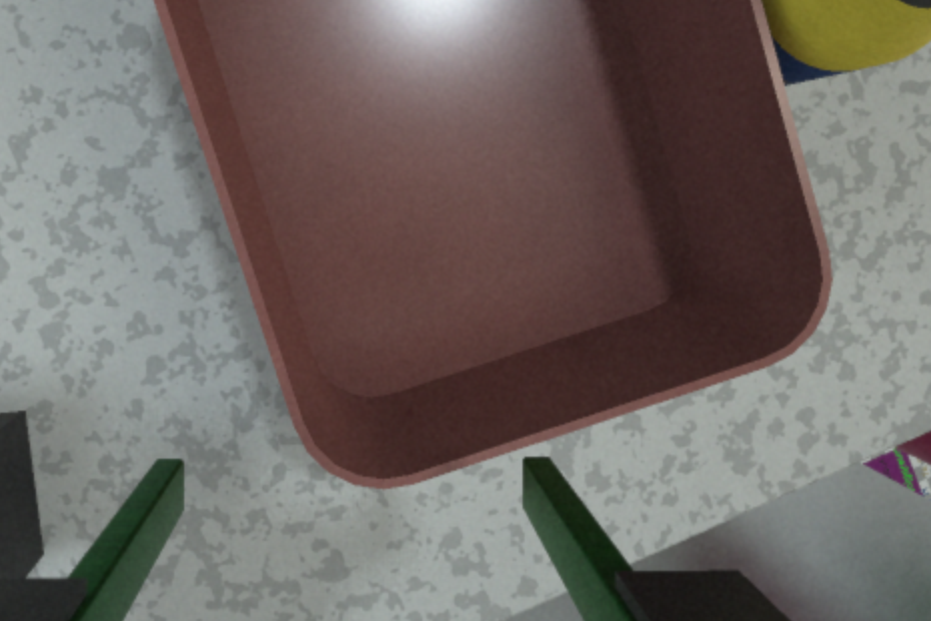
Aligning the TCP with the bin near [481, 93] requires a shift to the right.
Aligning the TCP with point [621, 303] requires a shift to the right.
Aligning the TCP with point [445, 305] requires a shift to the right.
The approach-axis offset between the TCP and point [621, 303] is 13.0 cm.
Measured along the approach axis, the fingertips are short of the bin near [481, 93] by 12.7 cm.
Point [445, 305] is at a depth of 26.7 cm.
